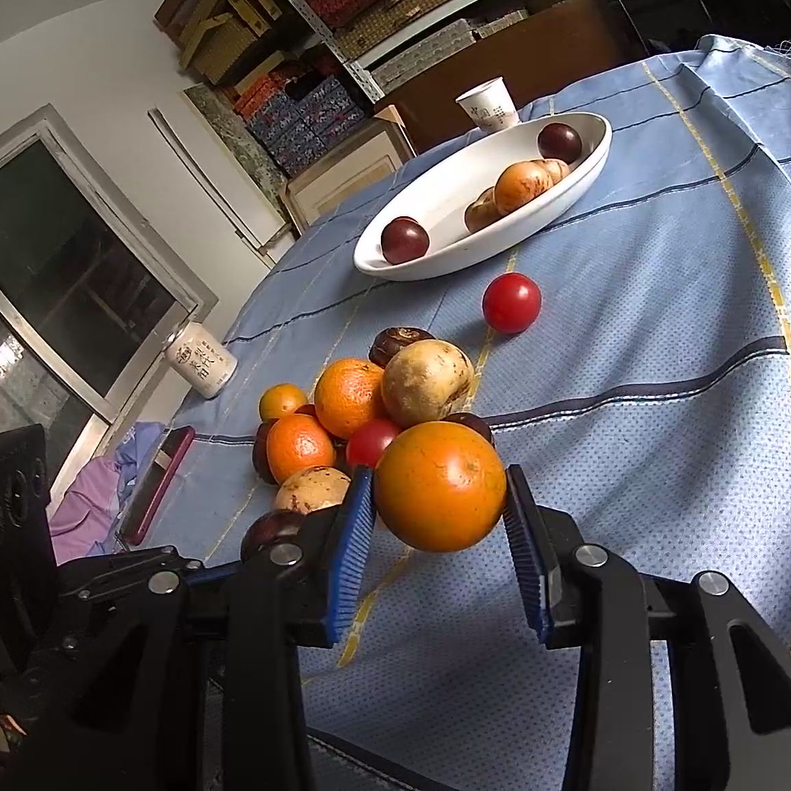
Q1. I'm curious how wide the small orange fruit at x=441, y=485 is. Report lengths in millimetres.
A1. ~36 millimetres

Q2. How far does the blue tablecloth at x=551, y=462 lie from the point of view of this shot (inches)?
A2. ~6.2 inches

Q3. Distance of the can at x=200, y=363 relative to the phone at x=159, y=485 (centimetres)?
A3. ~15.3 centimetres

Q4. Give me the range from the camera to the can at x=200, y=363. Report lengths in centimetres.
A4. ~43.9 centimetres

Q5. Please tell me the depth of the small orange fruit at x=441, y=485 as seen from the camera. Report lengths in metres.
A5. ~0.102 metres

